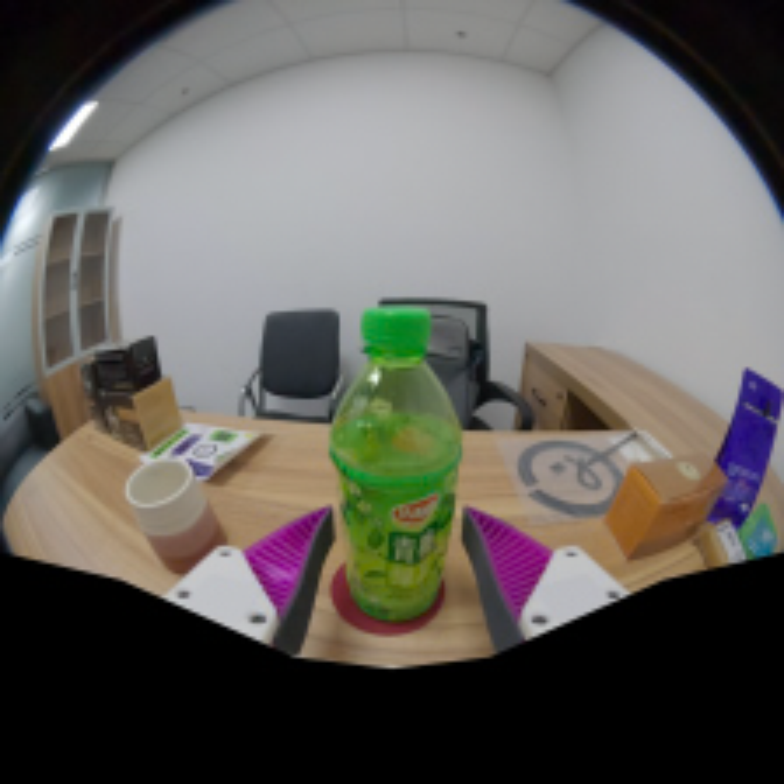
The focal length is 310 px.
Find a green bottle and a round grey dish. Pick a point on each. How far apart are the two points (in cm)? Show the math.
Green bottle: at (397, 474), depth ≈ 11.9 cm
Round grey dish: at (572, 463), depth ≈ 35.0 cm
Difference across the image ≈ 24.5 cm
Depth difference = 35.0 - 11.9 = 23.1 cm
Total distance = sqrt(difference across the image^2 + depth difference^2) = sqrt(24.5^2 + 23.1^2) = 33.7 cm
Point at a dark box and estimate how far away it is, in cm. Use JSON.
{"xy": [134, 386], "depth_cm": 32.4}
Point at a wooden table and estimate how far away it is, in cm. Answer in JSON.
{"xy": [488, 481], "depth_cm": 33.4}
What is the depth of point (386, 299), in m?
1.158
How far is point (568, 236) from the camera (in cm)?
123.7
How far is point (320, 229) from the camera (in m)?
1.327
